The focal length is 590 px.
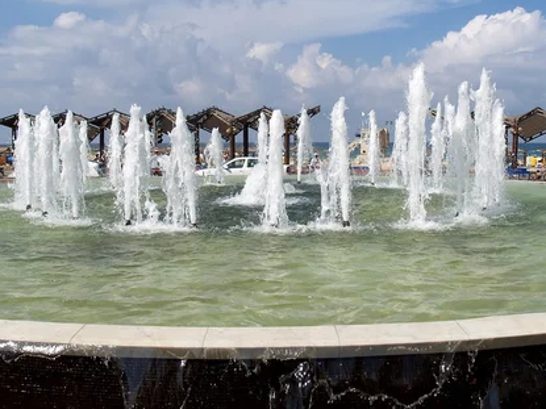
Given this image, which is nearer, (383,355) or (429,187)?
(383,355)

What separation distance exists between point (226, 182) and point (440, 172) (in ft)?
32.7

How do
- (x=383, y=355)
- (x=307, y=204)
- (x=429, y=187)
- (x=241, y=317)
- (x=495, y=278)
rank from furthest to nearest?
1. (x=429, y=187)
2. (x=307, y=204)
3. (x=495, y=278)
4. (x=241, y=317)
5. (x=383, y=355)

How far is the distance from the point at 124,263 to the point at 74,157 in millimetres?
7656

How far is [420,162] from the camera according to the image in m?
12.7

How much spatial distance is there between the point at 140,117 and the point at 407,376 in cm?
1268

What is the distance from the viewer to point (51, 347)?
12.6ft

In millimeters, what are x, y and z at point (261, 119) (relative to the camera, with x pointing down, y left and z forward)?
(-4774, 652, 32676)

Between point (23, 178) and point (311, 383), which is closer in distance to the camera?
point (311, 383)

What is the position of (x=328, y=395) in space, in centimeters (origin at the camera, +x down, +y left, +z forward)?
(122, -36, 379)

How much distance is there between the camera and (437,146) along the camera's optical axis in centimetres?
2277

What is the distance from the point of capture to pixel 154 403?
12.7 feet

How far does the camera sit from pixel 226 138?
40.2 metres

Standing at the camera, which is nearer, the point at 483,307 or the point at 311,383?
the point at 311,383

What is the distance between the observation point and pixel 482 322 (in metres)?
4.09

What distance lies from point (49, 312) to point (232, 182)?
21795mm

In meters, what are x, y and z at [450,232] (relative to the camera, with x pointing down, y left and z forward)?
(0.50, -3.25, 10.65)

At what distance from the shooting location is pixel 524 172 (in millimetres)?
31041

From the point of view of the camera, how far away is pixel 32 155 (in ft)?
55.4

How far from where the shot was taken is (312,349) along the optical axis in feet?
12.3

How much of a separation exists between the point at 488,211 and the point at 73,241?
9.37 metres

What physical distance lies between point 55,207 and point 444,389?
41.8 ft

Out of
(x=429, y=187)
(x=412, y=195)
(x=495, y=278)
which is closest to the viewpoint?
(x=495, y=278)
